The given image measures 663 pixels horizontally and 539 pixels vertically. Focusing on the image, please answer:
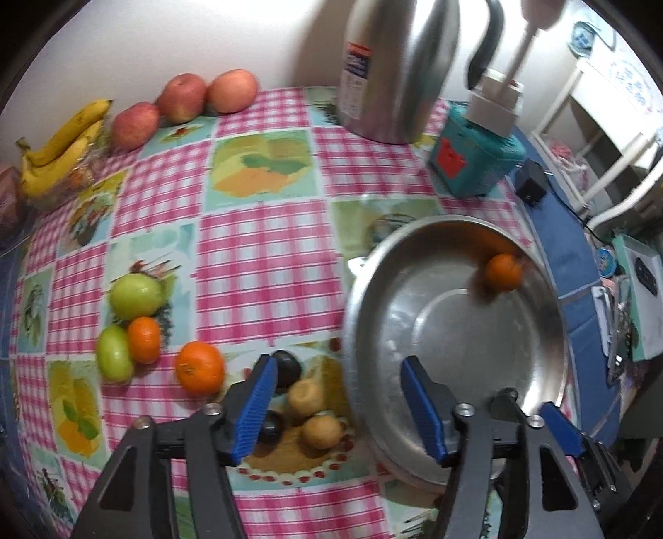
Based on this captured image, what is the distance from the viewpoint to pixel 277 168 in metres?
0.238

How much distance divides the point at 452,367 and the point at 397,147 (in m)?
0.257

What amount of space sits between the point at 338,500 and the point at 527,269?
27.5 centimetres

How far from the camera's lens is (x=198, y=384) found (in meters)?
0.144

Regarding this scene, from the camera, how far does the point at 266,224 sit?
218 millimetres

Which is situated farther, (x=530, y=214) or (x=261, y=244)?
(x=530, y=214)

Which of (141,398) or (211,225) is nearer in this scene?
(141,398)

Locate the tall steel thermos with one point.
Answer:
[394,71]

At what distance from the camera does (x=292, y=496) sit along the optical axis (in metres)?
0.148

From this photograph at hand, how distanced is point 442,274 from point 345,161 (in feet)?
0.515

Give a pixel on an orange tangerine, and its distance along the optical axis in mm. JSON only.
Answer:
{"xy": [200, 366], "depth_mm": 146}

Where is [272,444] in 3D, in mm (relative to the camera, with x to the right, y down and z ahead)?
(-43, 105, 149)

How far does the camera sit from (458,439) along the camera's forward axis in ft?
0.208

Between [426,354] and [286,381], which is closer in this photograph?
[286,381]

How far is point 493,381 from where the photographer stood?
0.192 m

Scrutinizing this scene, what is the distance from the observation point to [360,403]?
0.149 metres

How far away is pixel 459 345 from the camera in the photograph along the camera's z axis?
201 mm

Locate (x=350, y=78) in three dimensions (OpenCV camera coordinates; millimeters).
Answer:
(16, -235, 208)

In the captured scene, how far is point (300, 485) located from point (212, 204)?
260 millimetres
